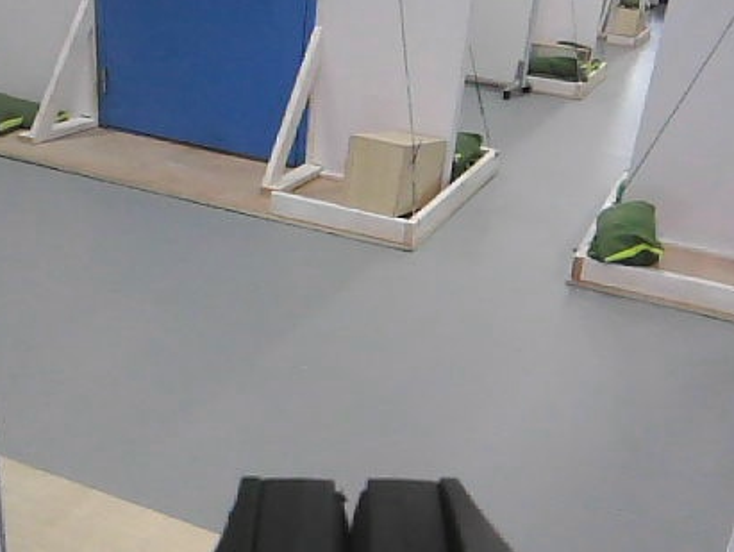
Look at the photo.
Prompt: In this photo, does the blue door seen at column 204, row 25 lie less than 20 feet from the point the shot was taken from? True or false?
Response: true

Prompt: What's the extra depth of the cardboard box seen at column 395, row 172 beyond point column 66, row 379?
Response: My estimate is 3.0 feet.

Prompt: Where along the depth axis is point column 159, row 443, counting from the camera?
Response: Approximately 5.8 feet.

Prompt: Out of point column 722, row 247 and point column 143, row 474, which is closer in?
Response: Should be point column 143, row 474.

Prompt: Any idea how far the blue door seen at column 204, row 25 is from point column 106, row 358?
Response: About 6.0 feet apart.

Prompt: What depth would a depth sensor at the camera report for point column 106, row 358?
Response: 6.7 feet from the camera.

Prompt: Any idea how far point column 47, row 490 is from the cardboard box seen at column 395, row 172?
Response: Best guess: 5.4 feet.

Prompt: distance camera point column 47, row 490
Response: Close to 5.2 feet.

